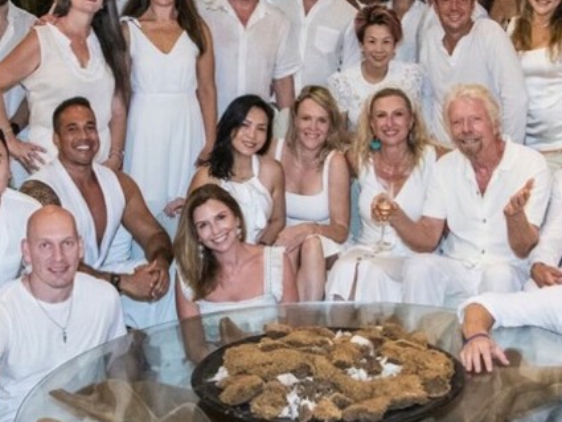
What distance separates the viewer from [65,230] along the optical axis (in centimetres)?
325

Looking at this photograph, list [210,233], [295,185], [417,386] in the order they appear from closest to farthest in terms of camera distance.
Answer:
[417,386]
[210,233]
[295,185]

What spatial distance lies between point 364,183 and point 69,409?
2.11 meters

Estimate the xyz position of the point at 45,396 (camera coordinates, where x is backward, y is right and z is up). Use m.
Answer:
(-2.76, -0.61, -0.48)

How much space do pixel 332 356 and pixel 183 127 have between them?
2341 millimetres

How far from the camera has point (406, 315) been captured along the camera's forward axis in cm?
338

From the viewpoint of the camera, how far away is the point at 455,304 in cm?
430

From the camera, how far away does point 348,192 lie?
4.50 meters

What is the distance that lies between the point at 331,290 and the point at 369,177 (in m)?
0.52

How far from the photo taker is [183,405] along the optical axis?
104 inches

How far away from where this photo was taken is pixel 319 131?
4.41 metres

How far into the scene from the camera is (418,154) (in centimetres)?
444

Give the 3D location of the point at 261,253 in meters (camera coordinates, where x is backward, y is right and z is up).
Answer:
(-3.86, -0.07, -0.15)

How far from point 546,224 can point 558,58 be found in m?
1.12

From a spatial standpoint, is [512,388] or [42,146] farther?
[42,146]

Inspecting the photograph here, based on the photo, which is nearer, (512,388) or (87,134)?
(512,388)

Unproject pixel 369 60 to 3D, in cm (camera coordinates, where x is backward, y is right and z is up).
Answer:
(-488, 40, 69)

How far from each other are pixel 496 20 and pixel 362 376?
3374 mm

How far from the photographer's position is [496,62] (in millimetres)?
4945

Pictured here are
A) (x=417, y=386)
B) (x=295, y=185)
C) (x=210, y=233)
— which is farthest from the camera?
(x=295, y=185)

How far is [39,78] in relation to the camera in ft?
15.0

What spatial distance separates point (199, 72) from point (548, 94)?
1.65 m
